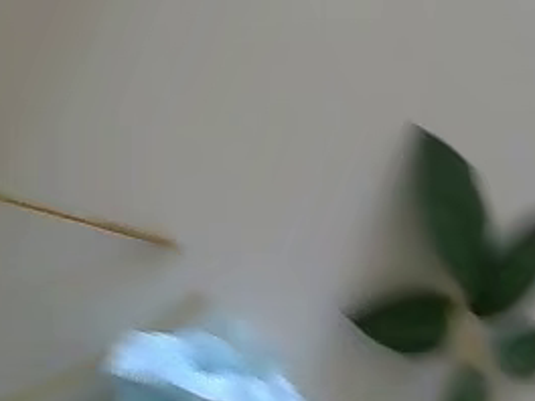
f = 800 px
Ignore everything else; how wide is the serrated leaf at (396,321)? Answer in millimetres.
Around 28 millimetres across.
